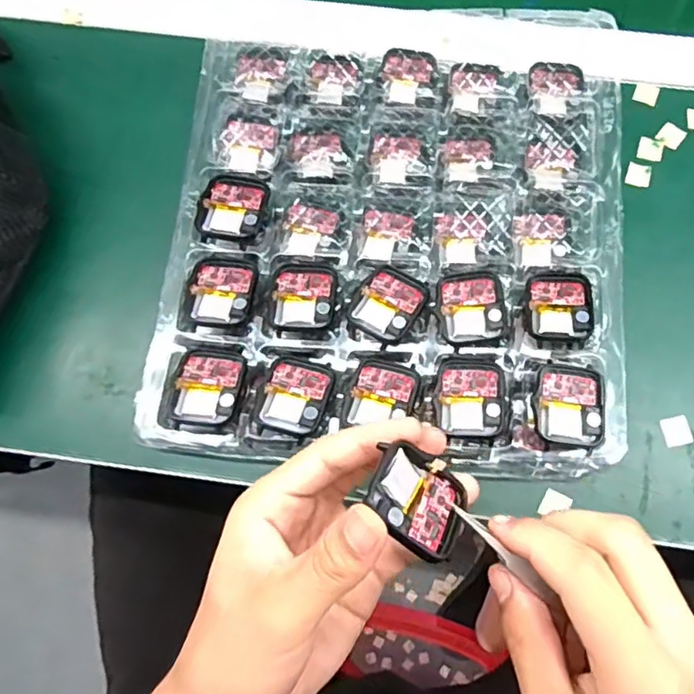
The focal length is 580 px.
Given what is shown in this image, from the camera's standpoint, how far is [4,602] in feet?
3.677

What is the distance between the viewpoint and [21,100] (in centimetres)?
43.2

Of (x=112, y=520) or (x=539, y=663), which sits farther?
(x=112, y=520)

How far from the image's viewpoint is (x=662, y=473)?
0.309 metres

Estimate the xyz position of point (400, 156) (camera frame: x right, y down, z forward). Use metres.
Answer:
(0.037, -0.124, 0.368)

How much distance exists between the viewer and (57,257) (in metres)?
0.405

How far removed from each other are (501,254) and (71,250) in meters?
0.279

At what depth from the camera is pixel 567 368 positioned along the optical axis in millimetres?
304

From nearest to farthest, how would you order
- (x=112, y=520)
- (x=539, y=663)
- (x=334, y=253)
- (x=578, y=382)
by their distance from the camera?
(x=539, y=663), (x=578, y=382), (x=334, y=253), (x=112, y=520)

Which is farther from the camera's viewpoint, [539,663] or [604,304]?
[604,304]

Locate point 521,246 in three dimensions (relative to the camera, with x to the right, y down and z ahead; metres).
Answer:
(0.108, -0.062, 0.338)

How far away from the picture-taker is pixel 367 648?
0.969 metres

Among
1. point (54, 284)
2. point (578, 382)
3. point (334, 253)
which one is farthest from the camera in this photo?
point (54, 284)

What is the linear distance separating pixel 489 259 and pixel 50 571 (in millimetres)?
1103

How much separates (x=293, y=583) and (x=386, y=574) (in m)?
0.063

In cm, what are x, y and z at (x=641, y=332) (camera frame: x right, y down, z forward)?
(18.2, -0.9, 33.0)

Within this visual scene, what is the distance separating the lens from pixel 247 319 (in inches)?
13.71

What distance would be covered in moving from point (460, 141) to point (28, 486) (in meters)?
1.104

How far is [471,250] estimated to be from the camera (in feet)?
1.132

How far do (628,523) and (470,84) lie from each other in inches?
11.30

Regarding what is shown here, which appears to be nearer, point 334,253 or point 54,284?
point 334,253

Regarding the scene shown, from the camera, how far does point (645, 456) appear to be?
31.2 centimetres
